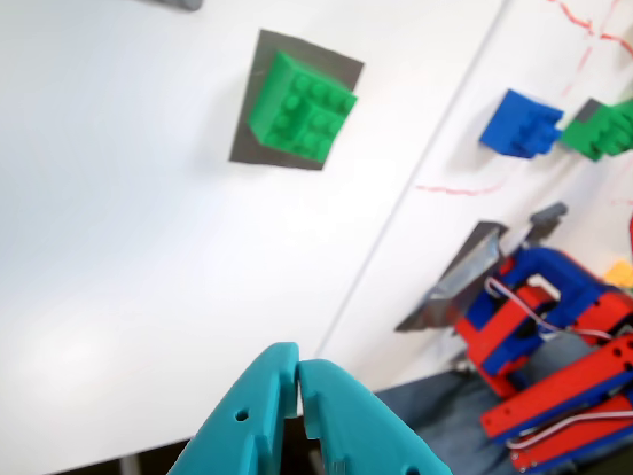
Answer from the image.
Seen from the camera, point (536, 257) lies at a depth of 31.4 centimetres.
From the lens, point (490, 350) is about 32.9 centimetres away.
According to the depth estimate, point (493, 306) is 33.5 centimetres from the camera.
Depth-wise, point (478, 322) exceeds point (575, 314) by 6.8 centimetres.
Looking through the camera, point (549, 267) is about 30.3 centimetres away.
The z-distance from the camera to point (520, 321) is 30.5 centimetres.
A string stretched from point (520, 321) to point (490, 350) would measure 3.9 centimetres.
